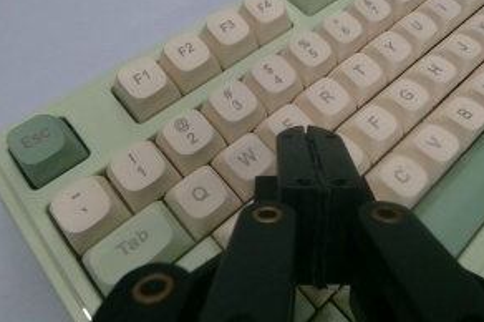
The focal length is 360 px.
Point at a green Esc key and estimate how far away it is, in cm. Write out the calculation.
Pixel: (45, 148)
Opposite edges: (28, 120), (62, 172)
Size in the image = √((62 − 28)² + (172 − 120)²) = 62 px
Actual size ≈ 1.9 cm
Depth = focal length × actual size / size in the image = 360 × 1.9 / 62 = 11.0 cm
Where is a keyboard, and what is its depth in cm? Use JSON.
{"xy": [428, 45], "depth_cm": 15.1}
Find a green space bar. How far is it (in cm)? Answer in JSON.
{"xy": [458, 204], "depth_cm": 11.4}
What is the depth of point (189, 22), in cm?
19.5
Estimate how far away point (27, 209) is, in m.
0.109
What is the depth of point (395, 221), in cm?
6.8
